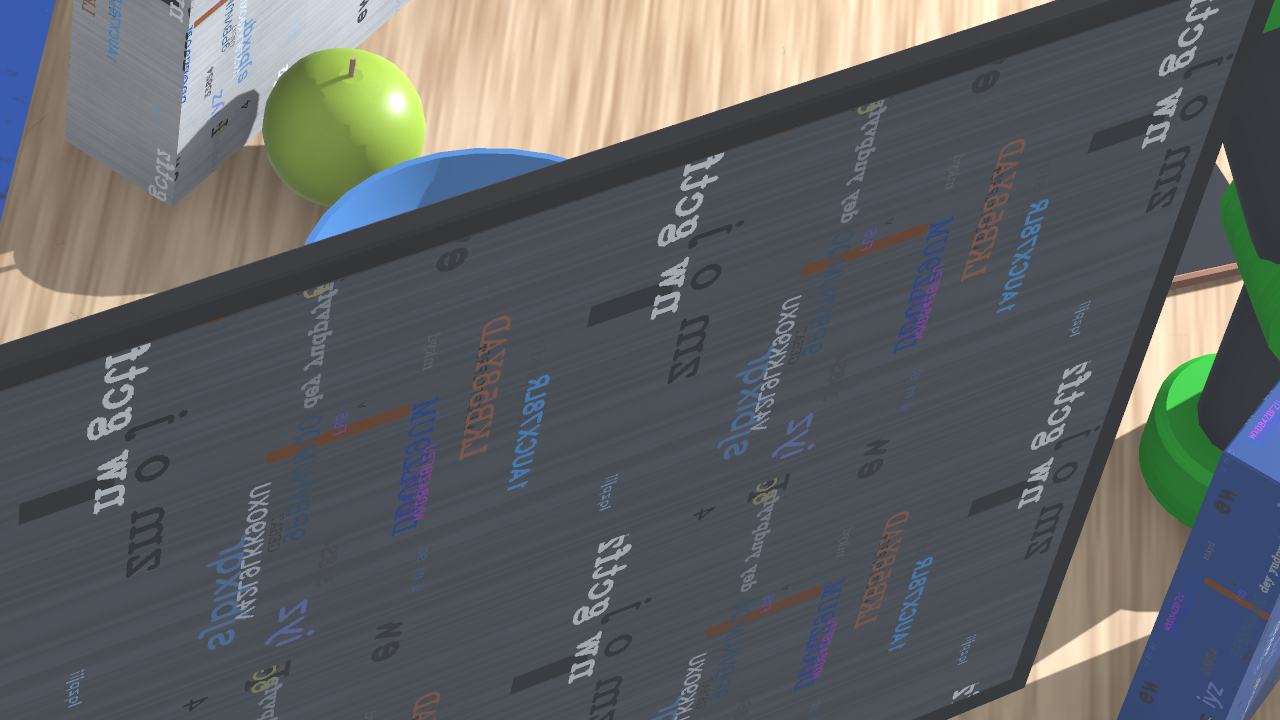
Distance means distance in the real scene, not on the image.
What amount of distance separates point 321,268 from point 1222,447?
0.665 metres

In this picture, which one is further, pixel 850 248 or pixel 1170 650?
pixel 1170 650

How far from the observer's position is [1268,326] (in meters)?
1.599

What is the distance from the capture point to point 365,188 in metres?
1.683

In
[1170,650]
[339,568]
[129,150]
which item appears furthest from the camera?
[129,150]

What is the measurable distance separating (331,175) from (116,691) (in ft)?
1.765

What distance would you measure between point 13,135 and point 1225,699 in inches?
51.48

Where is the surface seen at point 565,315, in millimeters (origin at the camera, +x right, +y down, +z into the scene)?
(-21, -13, 1180)

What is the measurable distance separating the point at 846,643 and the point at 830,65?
0.485 meters

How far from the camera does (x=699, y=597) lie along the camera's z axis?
4.399 ft

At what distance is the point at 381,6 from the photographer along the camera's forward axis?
1810mm

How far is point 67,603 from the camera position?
1.153m

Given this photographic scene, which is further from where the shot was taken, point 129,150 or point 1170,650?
point 129,150

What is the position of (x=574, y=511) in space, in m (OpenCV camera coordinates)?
(-0.020, 0.046, 1.261)

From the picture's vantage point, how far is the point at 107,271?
1.706 m

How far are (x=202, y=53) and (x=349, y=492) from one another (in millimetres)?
525

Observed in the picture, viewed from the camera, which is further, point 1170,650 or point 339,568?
point 1170,650

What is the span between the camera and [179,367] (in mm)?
1101

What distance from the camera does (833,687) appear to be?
1438 millimetres

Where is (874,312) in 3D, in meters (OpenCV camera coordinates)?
(0.071, -0.014, 1.268)

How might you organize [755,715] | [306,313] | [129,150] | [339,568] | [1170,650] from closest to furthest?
1. [306,313]
2. [339,568]
3. [755,715]
4. [1170,650]
5. [129,150]

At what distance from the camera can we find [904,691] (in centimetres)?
146.9

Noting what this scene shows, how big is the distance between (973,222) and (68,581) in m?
0.299
